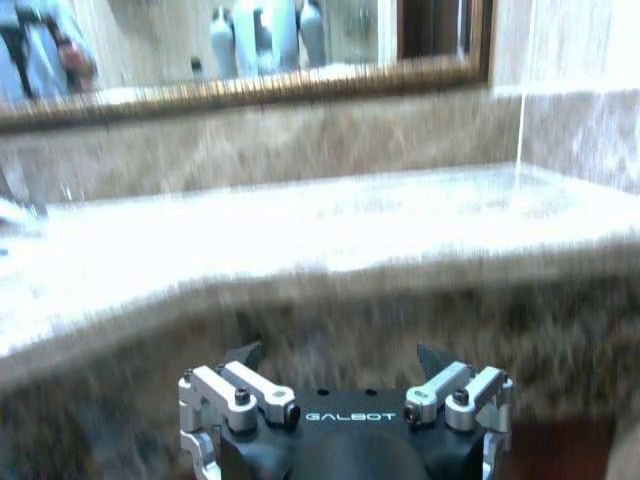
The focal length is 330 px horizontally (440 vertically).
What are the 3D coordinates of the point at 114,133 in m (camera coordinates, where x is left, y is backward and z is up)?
(0.422, -0.651, 0.171)

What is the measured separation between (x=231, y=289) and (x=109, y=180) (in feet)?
1.732

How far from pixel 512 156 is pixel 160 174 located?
2.366 feet

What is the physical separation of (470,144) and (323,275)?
48.6 centimetres

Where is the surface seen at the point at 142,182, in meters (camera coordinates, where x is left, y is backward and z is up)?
(0.379, -0.675, 0.101)

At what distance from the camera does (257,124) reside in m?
0.645

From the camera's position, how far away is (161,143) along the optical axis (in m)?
0.656

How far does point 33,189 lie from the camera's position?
678 millimetres

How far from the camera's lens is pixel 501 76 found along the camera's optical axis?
2.072 feet

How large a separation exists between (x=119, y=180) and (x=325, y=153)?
0.432 meters

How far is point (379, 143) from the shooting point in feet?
2.140

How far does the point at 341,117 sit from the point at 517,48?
348mm

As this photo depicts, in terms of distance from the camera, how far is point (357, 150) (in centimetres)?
65.6

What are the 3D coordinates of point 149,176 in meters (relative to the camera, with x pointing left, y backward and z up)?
(0.363, -0.672, 0.110)

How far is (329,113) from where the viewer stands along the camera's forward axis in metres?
0.638

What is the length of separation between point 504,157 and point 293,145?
1.402ft

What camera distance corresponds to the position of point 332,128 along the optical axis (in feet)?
2.119

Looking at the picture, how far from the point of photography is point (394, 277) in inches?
11.73
